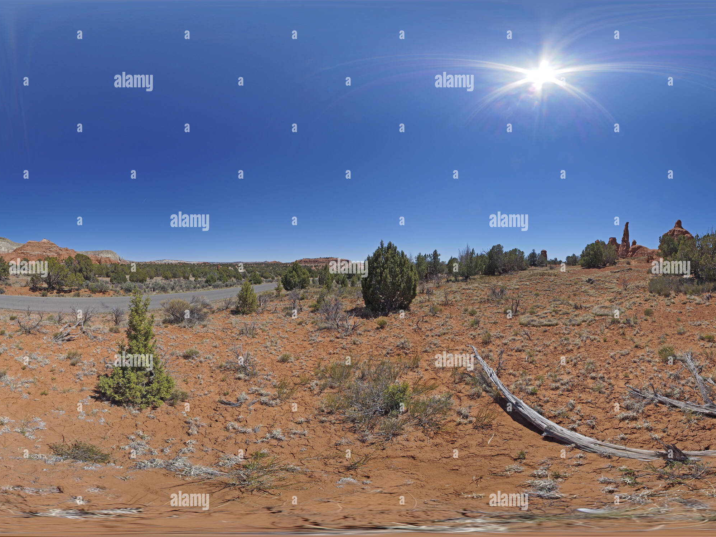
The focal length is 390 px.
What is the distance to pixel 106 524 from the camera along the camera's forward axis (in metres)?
3.66

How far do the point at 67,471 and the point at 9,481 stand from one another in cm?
69

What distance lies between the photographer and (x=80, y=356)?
1198cm

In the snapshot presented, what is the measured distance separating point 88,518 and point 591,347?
13875 millimetres

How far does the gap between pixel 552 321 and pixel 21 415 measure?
17423 millimetres

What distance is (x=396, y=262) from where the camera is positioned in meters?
19.6

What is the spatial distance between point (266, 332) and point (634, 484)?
43.6ft

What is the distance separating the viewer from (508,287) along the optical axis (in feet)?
95.3

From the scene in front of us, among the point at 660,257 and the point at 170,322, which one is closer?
the point at 170,322

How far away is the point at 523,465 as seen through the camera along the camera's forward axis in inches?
261

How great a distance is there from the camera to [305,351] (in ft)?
45.5

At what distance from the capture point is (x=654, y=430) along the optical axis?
7.76 meters

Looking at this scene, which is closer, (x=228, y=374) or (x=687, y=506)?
(x=687, y=506)

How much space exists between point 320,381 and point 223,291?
102 feet

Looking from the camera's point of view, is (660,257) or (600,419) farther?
(660,257)

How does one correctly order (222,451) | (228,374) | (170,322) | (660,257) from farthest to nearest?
(660,257) → (170,322) → (228,374) → (222,451)

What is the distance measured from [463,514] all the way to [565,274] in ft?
128

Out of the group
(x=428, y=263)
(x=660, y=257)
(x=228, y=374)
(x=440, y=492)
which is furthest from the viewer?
(x=660, y=257)

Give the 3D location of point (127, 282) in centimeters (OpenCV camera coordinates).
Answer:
(-2671, 164, 4454)

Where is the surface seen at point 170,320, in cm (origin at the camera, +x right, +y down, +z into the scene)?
(-854, 237, 1752)

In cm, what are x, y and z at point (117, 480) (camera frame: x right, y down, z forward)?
(-367, 323, 585)

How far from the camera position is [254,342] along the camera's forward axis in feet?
48.2

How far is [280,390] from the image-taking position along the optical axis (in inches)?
397
